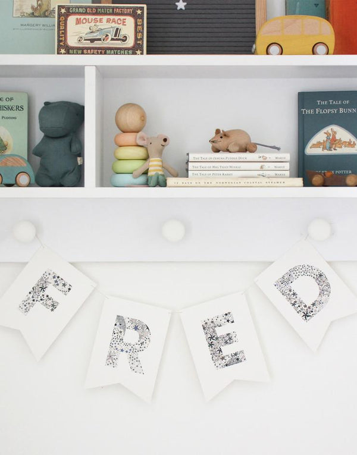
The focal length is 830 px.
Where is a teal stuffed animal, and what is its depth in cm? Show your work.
Location: (59, 144)
Endpoints: (56, 185), (62, 101)
Size in pixels = √((62 - 56)² + (185 - 101)²) = 84 px
Actual size ≈ 12.7 cm
Depth = focal length · actual size / size in pixels = 830 · 12.7 / 84 = 125.5 cm
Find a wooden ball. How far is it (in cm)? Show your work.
Location: (131, 118)
Endpoints: (115, 115), (146, 121)
Size in pixels = √((146 - 115)² + (121 - 115)²) = 32 px
Actual size ≈ 4.5 cm
Depth = focal length · actual size / size in pixels = 830 · 4.5 / 32 = 116.7 cm
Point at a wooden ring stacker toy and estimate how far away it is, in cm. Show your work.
Location: (128, 180)
Endpoints: (110, 180), (147, 180)
Size in pixels = 147 - 110 = 37 px
Actual size ≈ 5.4 cm
Depth = focal length · actual size / size in pixels = 830 · 5.4 / 37 = 121.1 cm
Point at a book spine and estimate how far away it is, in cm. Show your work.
Location: (234, 182)
Endpoints: (167, 182), (301, 182)
Size in pixels = 301 - 167 = 134 px
Actual size ≈ 19.0 cm
Depth = focal length · actual size / size in pixels = 830 · 19.0 / 134 = 117.7 cm
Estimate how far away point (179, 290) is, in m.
1.31
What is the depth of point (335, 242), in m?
1.30
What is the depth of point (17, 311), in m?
1.29
